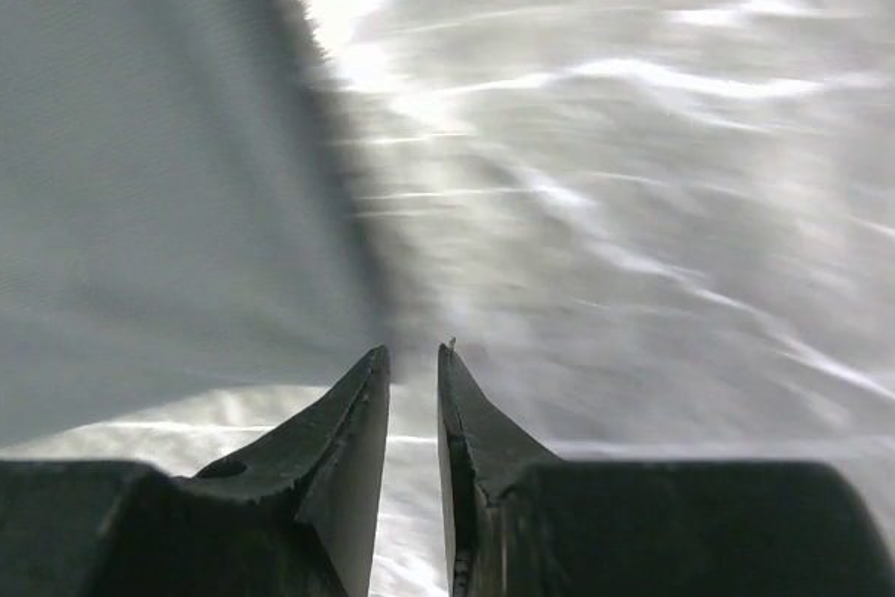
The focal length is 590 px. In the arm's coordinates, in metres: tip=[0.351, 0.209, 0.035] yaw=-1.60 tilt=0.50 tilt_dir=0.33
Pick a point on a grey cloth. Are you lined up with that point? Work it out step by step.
Grey cloth: pixel (158, 245)
Going straight down, the gripper lands at: (427, 327)
Gap right in the picture: about -0.083 m
Gap up in the picture: about 0.020 m
Picture right, in the arm's axes = (cos(yaw), sin(yaw)) = (cos(-1.60), sin(-1.60)) = (-0.029, -1.000)
Picture up, in the arm's axes = (-sin(yaw), cos(yaw)) = (1.000, -0.029)
Move = gap right * picture right + gap up * picture up = -0.083 * (-0.029, -1.000) + 0.020 * (1.000, -0.029) = (0.022, 0.082) m
New position = tip + move = (0.351, 0.209) + (0.022, 0.082) = (0.373, 0.291) m
Distance to move = sqrt(0.022^2 + 0.082^2) = 0.085 m
Lined up (within 0.02 m)? 0.085 >= 0.02, so no
